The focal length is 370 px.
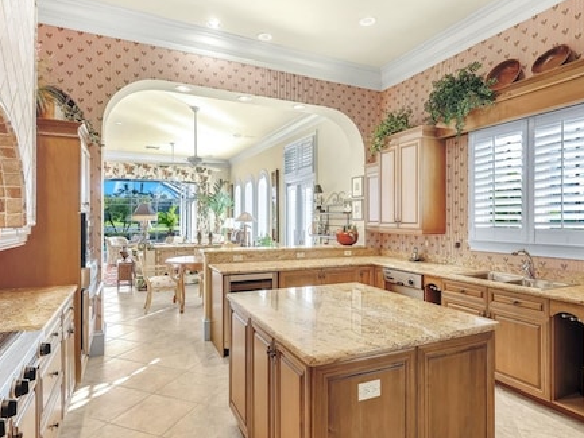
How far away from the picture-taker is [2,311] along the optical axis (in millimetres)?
2102

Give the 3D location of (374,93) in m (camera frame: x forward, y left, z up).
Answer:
(5.20, -1.17, 1.78)

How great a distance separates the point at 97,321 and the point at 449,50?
4.88 m

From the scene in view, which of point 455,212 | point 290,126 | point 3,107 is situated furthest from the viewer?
point 290,126

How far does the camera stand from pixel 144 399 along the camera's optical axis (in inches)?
116

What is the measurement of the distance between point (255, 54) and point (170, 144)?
5.68 metres

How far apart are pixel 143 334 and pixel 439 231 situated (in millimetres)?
3737

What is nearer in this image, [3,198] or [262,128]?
[3,198]

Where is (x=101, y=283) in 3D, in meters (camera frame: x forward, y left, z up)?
(4.03, 2.08, -0.71)

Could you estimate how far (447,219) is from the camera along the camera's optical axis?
424cm

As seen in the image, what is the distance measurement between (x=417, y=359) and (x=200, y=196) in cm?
934

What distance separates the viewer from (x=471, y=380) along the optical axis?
1.76 metres

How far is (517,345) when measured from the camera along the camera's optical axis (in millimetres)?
2857

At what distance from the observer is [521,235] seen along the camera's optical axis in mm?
3377

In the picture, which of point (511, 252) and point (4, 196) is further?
point (511, 252)

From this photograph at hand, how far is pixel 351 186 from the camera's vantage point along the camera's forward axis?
555 cm

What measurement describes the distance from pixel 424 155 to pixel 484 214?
913mm

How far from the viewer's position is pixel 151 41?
12.7ft

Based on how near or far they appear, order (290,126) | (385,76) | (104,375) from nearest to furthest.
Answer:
(104,375) < (385,76) < (290,126)

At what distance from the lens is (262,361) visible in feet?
6.27

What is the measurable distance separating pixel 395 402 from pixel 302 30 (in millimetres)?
3785

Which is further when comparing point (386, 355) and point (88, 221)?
point (88, 221)

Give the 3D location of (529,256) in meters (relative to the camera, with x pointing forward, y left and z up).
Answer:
(3.23, -2.10, -0.33)
